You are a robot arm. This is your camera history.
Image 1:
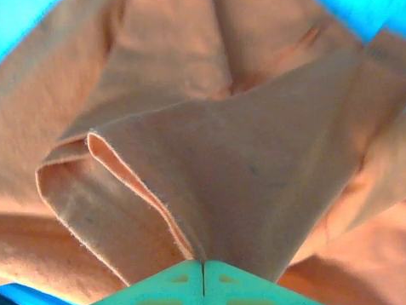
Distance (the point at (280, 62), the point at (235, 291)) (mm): 200
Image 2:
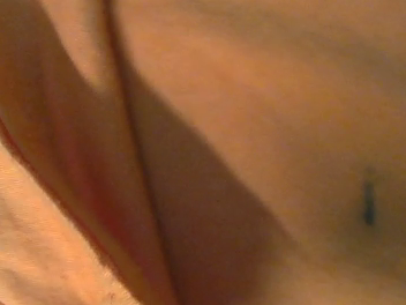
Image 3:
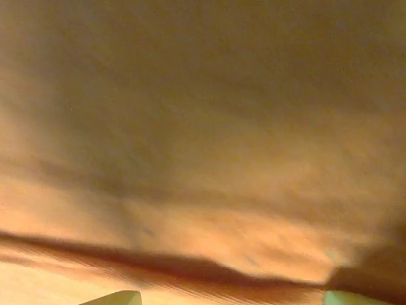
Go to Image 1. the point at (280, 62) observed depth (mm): 241
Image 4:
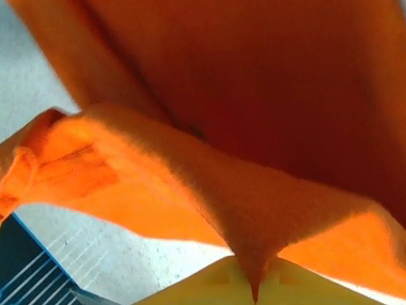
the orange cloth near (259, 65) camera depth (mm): 175
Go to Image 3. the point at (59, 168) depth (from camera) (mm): 89
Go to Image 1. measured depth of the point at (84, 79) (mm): 295
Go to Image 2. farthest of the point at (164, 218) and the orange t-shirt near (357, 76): point at (164, 218)
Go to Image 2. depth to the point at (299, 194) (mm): 112
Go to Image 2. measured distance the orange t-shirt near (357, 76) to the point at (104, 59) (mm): 63
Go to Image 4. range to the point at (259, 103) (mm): 188
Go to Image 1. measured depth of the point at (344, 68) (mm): 217
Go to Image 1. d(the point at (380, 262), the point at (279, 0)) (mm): 195
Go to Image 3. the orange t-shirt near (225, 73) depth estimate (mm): 61
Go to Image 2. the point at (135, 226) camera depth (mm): 123
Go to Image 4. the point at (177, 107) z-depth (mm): 224
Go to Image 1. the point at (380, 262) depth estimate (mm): 221
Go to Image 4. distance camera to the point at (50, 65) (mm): 278
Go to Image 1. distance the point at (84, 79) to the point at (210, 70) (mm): 121
